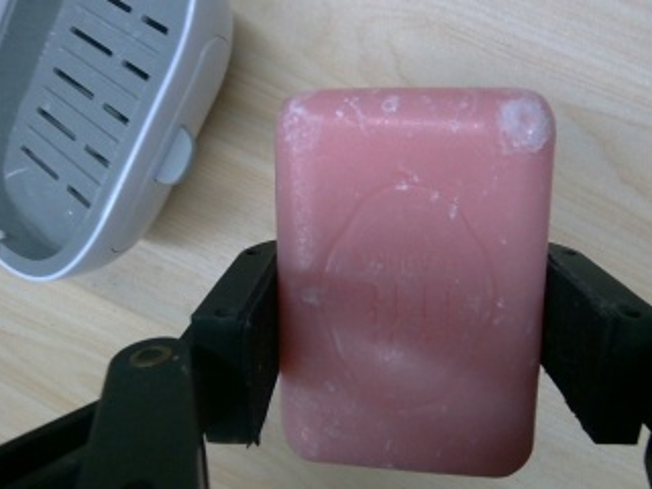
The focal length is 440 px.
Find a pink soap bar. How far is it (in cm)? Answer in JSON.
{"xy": [412, 276], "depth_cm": 7.8}
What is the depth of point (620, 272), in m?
0.170
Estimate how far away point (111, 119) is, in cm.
15.5
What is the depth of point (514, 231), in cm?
7.5
